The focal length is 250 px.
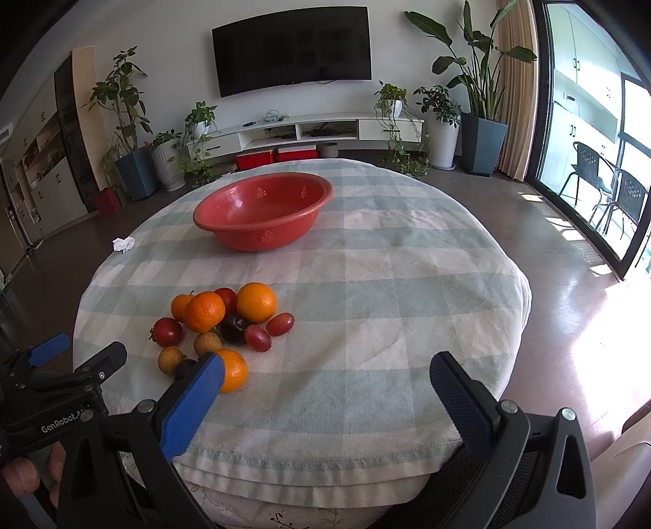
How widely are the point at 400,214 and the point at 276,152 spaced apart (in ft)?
6.903

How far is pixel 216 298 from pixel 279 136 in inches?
90.79

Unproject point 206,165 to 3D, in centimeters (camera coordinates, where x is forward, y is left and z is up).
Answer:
(185.6, 105.9, 103.7)

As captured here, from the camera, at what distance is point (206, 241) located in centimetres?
35.5

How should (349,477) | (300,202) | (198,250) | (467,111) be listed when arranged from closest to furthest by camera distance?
(349,477)
(198,250)
(300,202)
(467,111)

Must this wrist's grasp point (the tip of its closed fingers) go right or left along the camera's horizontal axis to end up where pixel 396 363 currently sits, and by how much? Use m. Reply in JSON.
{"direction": "right", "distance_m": 0.057}

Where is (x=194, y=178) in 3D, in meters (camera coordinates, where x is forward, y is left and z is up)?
(1.954, 1.232, 0.976)

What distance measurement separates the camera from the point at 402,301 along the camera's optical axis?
0.804ft

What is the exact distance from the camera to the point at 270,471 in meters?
0.132

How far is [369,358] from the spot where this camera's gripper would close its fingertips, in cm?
8.4

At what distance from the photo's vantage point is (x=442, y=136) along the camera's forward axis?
164.1cm

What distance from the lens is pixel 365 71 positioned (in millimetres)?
1552

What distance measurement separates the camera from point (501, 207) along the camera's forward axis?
55.05 inches

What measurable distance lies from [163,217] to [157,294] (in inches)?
10.34

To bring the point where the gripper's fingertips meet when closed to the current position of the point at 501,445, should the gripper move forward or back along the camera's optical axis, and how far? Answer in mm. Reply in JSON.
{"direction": "back", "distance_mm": 85}

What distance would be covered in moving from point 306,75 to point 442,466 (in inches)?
96.04

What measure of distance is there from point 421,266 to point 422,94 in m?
2.245

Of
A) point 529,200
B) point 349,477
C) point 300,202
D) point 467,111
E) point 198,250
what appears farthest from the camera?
point 467,111

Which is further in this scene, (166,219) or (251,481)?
(166,219)

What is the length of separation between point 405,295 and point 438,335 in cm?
5.7

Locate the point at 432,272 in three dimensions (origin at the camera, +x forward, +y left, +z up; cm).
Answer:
(27.0, -12.3, 1.2)

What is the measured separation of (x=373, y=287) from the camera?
26.2 centimetres

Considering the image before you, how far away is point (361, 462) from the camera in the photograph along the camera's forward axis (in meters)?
0.133

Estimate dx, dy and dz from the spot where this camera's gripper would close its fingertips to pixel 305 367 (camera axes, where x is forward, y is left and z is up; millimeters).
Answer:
(70, 19, -34)

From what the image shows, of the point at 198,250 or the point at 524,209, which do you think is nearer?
the point at 198,250

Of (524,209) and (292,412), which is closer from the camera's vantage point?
(292,412)

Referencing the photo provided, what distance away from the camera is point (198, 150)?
1757mm
